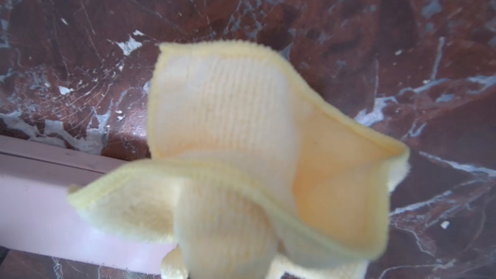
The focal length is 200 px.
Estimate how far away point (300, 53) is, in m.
0.102
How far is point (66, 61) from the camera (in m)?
0.110
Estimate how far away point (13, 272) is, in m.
0.208
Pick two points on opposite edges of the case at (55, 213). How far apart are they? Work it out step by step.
Real span ≈ 7.1 cm
Edges: (47, 255), (68, 150)
Apparent span = √((68 − 47)² + (255 − 150)²) = 107 px
